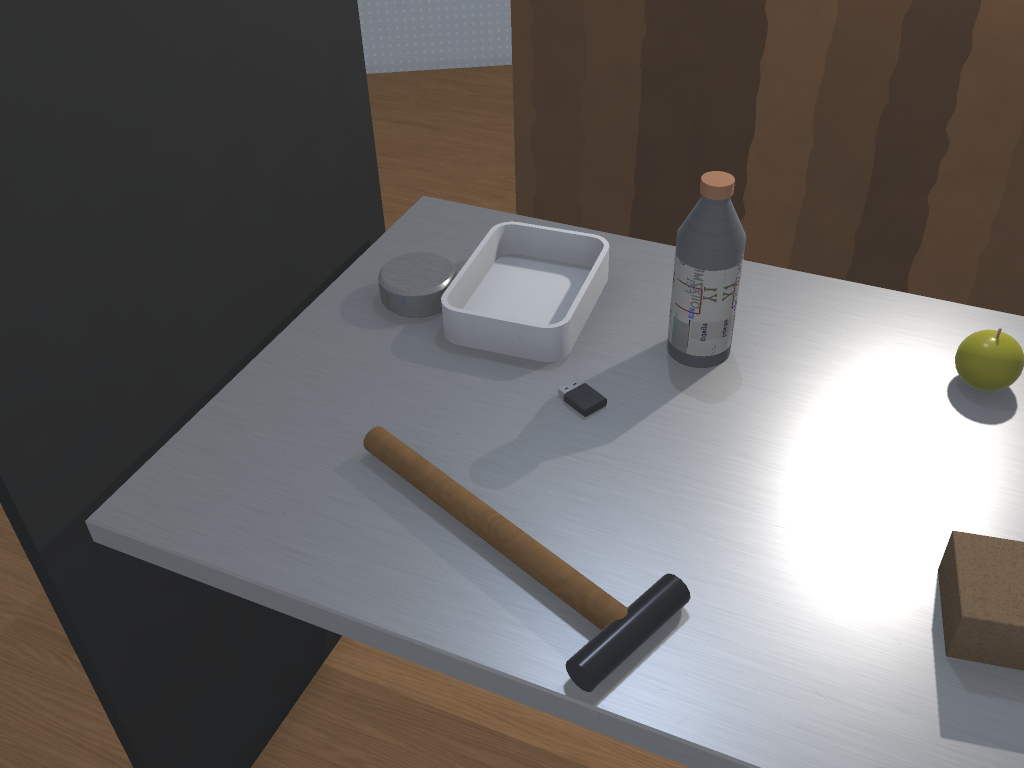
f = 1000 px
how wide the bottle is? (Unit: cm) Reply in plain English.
Something like 6.2 centimeters.
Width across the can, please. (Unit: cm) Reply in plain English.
Just about 7.5 centimeters.
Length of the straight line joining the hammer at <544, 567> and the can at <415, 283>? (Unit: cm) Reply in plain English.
About 40.4 centimeters, straight-line.
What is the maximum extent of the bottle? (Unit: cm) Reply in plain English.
I make the bottle about 19.8 centimeters.
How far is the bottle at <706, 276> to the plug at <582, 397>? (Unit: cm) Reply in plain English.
Just about 16.1 centimeters.
